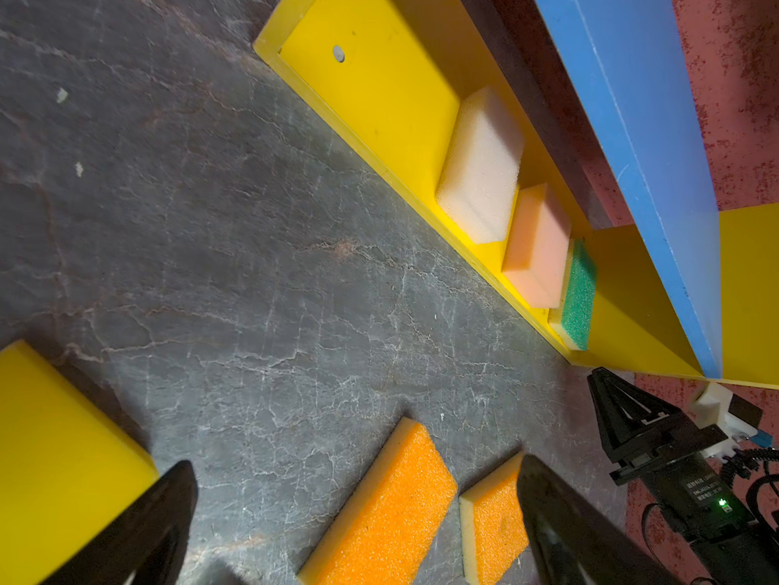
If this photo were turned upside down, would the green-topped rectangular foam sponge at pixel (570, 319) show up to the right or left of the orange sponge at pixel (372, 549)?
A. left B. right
A
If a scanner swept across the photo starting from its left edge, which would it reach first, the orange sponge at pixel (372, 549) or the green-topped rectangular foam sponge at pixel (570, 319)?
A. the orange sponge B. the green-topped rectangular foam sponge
A
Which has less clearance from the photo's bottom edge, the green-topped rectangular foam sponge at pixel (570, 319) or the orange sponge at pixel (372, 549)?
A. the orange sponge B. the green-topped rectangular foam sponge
A
